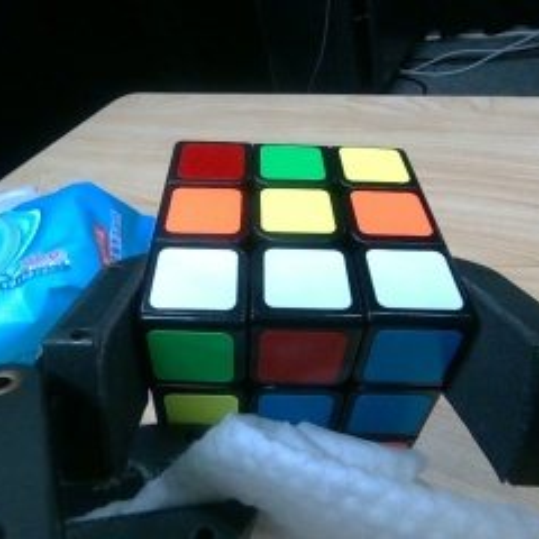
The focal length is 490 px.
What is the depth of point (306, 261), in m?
0.080
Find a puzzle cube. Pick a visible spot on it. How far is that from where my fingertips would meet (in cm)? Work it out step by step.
Where the fingertips would meet: pixel (282, 306), depth ≈ 11.2 cm
Puzzle cube: pixel (308, 293), depth ≈ 7.5 cm
Forward = object depth - fingertip depth = 7.5 - 11.2 = -3.7 cm
Right of the fingertips ≈ 0.1 cm
Down from the fingertips ≈ -0.5 cm
Distance = √(forward² + right² + down²) = √((-3.7)² + 0.1² + (-0.5)²) = 3.7 cm
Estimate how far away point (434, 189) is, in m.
0.320
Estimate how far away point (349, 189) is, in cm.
9.3
